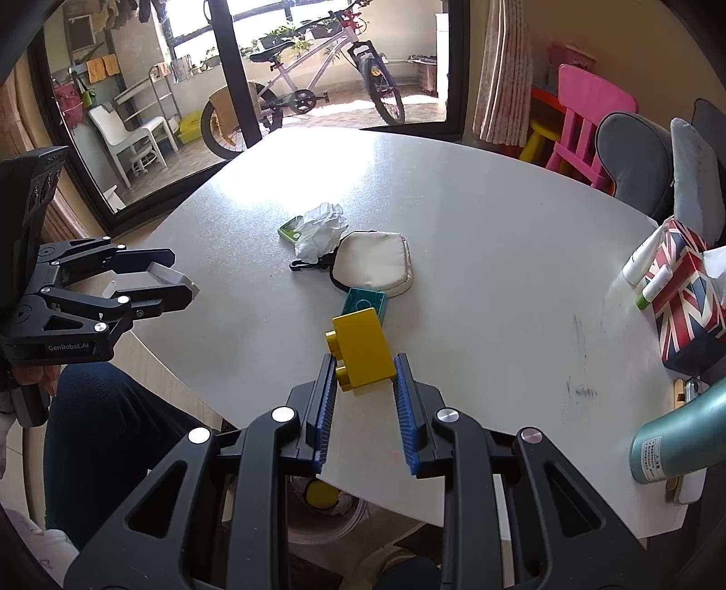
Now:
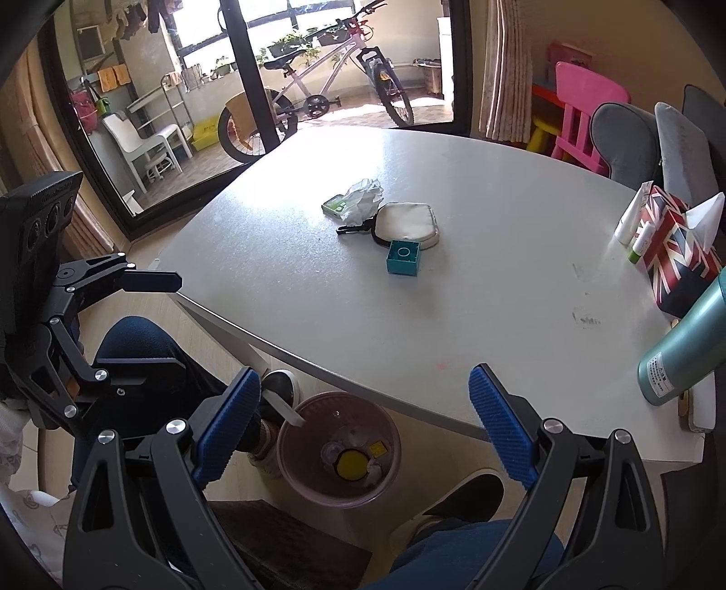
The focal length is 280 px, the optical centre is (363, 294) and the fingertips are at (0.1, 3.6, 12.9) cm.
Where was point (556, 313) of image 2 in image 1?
[546, 386]
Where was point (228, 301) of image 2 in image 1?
[171, 348]
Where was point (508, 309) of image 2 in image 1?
[488, 384]
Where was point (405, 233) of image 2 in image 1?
[368, 278]
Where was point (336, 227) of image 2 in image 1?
[290, 260]
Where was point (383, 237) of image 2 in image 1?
[342, 280]
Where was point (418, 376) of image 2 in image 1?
[367, 468]
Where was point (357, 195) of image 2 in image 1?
[312, 227]
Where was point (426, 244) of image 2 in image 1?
[393, 292]
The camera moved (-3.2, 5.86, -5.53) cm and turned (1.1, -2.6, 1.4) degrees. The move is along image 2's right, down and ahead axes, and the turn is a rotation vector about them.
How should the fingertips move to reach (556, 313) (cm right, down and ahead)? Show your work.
In image 1: (546, 386)
Lens distortion: too large to triangulate
Depth ≈ 23.9 cm
Right of the camera ≈ 20.0 cm
Down from the camera ≈ 2.0 cm
From the fingertips = (right, down, depth) − fingertips = (20.0, 2.0, 23.9) − (0.1, 3.6, 12.9) = (19.9, -1.6, 11.0) cm
If I closed now, would that point be between the fingertips? no
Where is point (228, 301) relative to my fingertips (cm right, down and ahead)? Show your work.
In image 1: (171, 348)
Lens distortion: too large to triangulate
Depth ≈ 31.2 cm
Right of the camera ≈ -16.3 cm
Down from the camera ≈ 0.8 cm
From the fingertips = (right, down, depth) − fingertips = (-16.3, 0.8, 31.2) − (0.1, 3.6, 12.9) = (-16.4, -2.8, 18.3) cm
If I closed now, would that point be between the fingertips? no
